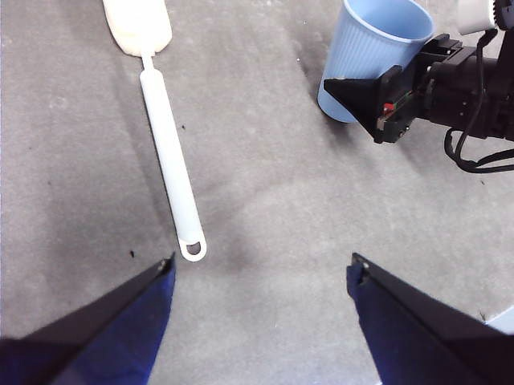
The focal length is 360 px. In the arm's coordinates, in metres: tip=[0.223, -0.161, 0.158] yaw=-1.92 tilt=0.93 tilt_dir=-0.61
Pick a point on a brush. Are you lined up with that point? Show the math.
Brush: pixel (169, 160)
Spot straight below the gripper: (194, 333)
Offset right in the image ≈ -0.035 m
Offset up in the image ≈ 0.122 m
Image right, in the arm's axes = (cos(yaw), sin(yaw)) = (cos(-1.92), sin(-1.92)) = (-0.342, -0.940)
Image up, in the arm's axes = (-sin(yaw), cos(yaw)) = (0.940, -0.342)
Move = offset right × image right + offset up × image up = -0.035 × (-0.342, -0.940) + 0.122 × (0.940, -0.342) = (0.127, -0.009) m
Goal = tip + move = (0.223, -0.161) + (0.127, -0.009) = (0.350, -0.170) m
Length of the move = √(0.127² + (-0.009)²) = 0.127 m
Lined up (within 0.02 m)? 0.127 ≥ 0.02, so no
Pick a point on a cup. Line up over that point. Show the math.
Cup: pixel (366, 48)
Spot straight below the gripper: (194, 333)
Offset right in the image ≈ 0.108 m
Offset up in the image ≈ 0.217 m
Image right, in the arm's axes = (cos(yaw), sin(yaw)) = (cos(-1.92), sin(-1.92)) = (-0.342, -0.940)
Image up, in the arm's axes = (-sin(yaw), cos(yaw)) = (0.940, -0.342)
Move = offset right × image right + offset up × image up = 0.108 × (-0.342, -0.940) + 0.217 × (0.940, -0.342) = (0.167, -0.176) m
Goal = tip + move = (0.223, -0.161) + (0.167, -0.176) = (0.390, -0.337) m
Length of the move = √(0.167² + (-0.176)²) = 0.243 m
Lined up to begin with (within 0.02 m)? 0.243 ≥ 0.02, so no
